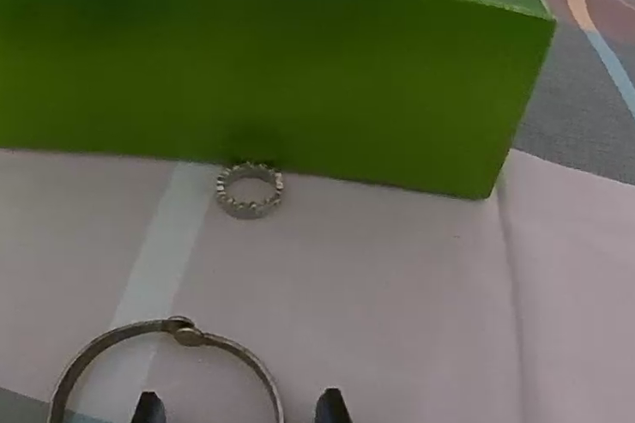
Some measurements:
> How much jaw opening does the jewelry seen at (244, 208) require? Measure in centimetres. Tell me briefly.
I'd estimate 2 cm.
